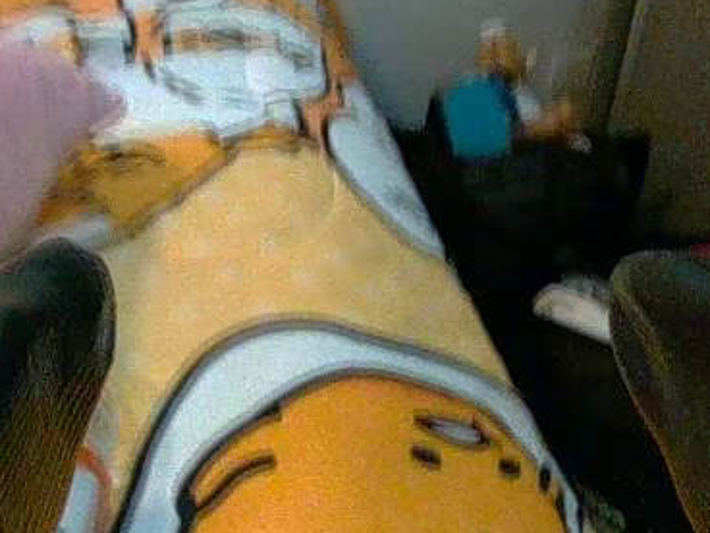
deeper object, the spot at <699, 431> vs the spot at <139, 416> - The spot at <139, 416>.
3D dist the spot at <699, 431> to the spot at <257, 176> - 33.6cm.
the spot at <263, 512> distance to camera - 24.0cm.
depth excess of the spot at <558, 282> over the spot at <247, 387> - 63.7cm.
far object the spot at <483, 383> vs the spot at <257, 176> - The spot at <257, 176>.
